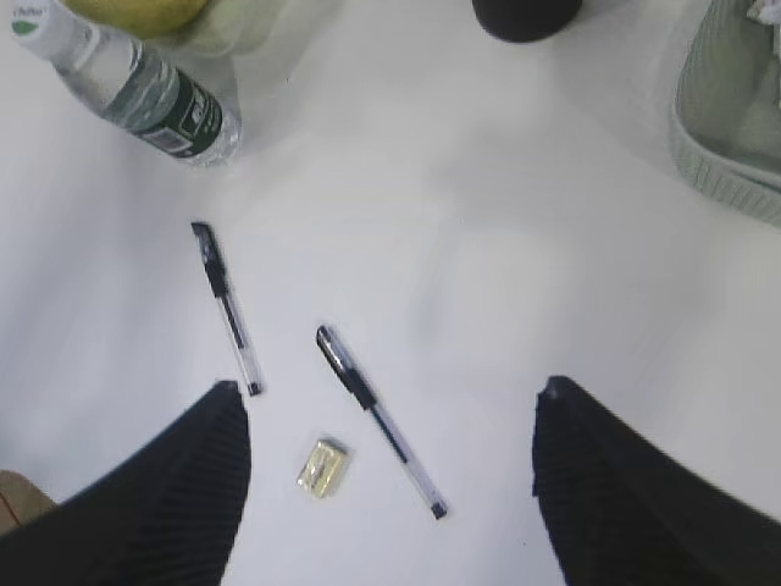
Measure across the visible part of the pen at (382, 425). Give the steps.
Physical size ≈ 15.0 cm
Opposite edges: (318, 327), (441, 516)
Size in the image = sqrt((441 - 318)^2 + (516 - 327)^2) = 225 px
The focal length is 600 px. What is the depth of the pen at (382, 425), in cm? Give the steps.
Depth = focal length * physical size / size in the image = 600 * 15.0 / 225 = 40.0 cm
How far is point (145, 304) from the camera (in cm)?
49.1
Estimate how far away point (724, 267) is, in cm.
36.0
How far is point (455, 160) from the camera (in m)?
0.430
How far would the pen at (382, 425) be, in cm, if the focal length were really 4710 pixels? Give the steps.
Depth = focal length * physical size / size in the image = 4710 * 15.0 / 225 = 314.0 cm
